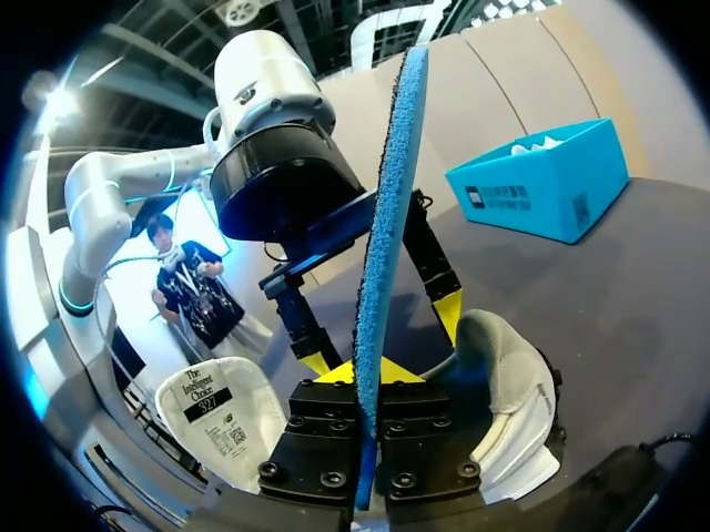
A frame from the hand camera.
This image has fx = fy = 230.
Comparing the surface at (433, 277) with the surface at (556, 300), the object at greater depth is the surface at (556, 300).
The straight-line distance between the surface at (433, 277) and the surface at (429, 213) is 1587 millimetres.
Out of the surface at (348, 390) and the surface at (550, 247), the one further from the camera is the surface at (550, 247).
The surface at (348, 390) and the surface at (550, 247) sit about 352 millimetres from each other.
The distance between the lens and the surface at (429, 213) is 1612 millimetres.
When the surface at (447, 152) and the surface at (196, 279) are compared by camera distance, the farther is the surface at (447, 152).
